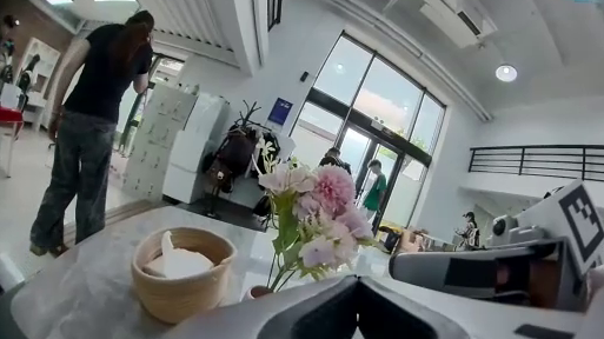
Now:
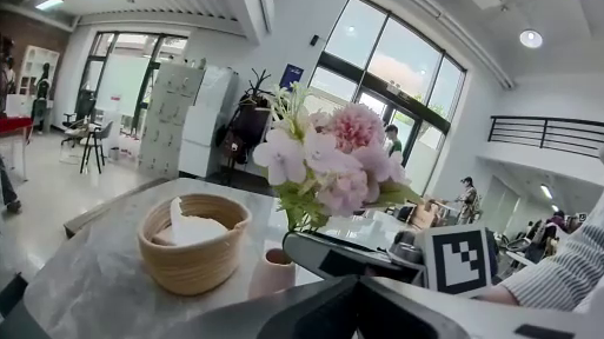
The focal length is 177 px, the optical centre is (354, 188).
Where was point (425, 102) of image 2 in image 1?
[407, 137]
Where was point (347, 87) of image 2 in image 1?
[334, 122]
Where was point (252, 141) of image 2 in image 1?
[238, 171]
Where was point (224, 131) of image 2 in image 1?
[211, 158]
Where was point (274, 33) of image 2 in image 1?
[267, 67]
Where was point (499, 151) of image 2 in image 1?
[480, 180]
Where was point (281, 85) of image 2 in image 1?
[271, 117]
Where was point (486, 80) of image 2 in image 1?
[465, 114]
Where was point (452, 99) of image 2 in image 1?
[433, 133]
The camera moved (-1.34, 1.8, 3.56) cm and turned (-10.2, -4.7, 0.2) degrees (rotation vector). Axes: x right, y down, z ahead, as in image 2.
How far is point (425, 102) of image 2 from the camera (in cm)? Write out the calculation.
Same point in image 1: (407, 137)
Lens distortion: too large to triangulate
Depth ≈ 384.3 cm
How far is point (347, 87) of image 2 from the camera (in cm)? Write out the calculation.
Same point in image 1: (334, 122)
Lens distortion: too large to triangulate
Depth ≈ 330.3 cm
